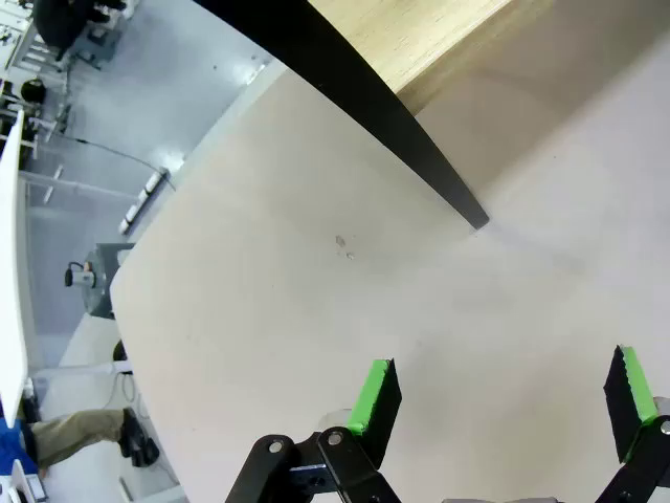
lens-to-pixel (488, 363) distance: 22.5 cm
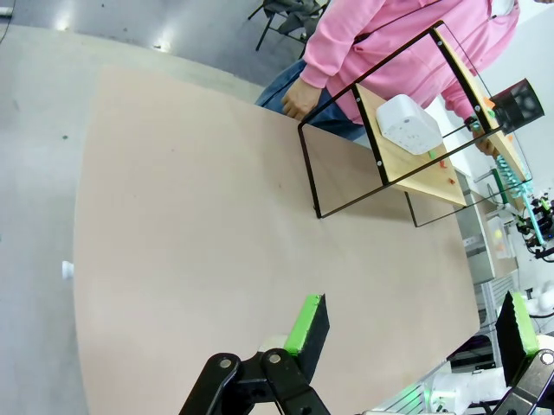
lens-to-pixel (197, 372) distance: 38.6 cm
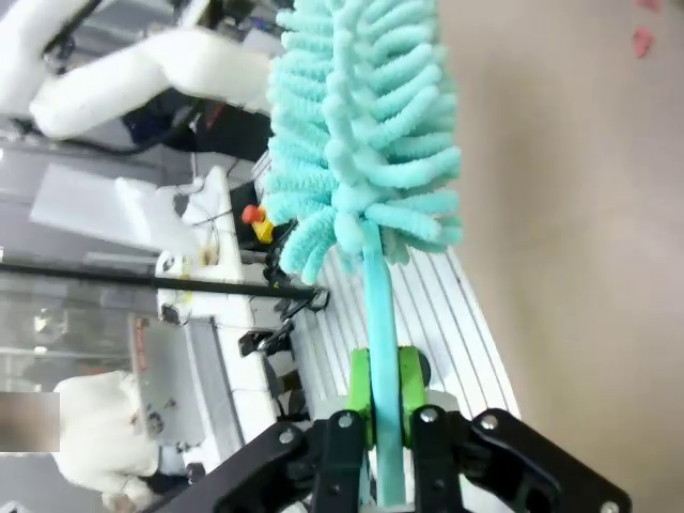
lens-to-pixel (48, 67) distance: 46.6 cm
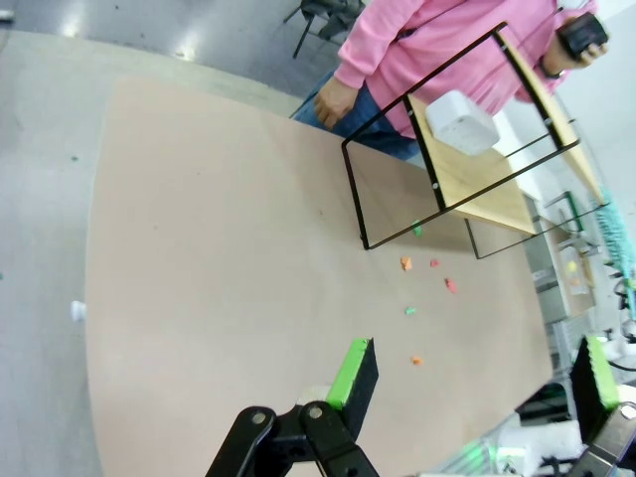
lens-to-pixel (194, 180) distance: 48.5 cm
